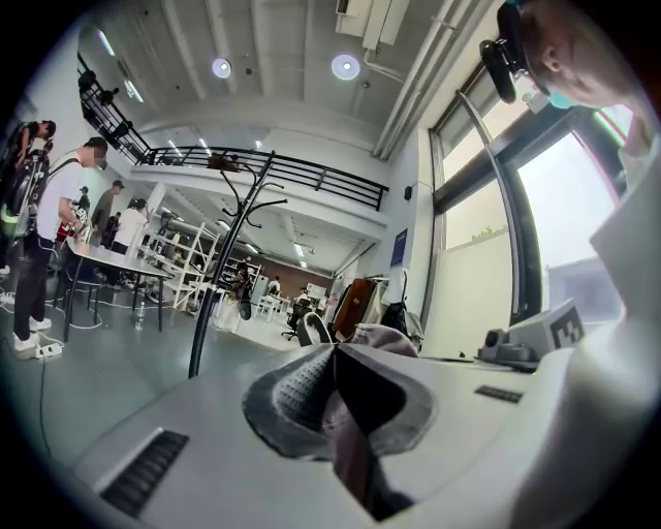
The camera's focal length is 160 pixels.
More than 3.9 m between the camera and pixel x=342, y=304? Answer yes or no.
no
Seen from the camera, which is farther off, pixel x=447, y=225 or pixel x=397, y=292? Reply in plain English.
The more distant is pixel x=447, y=225.
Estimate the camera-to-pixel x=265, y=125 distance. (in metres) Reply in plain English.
Roughly 3.4 m from the viewpoint.
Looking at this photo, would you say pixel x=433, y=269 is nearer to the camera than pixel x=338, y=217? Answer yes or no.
yes
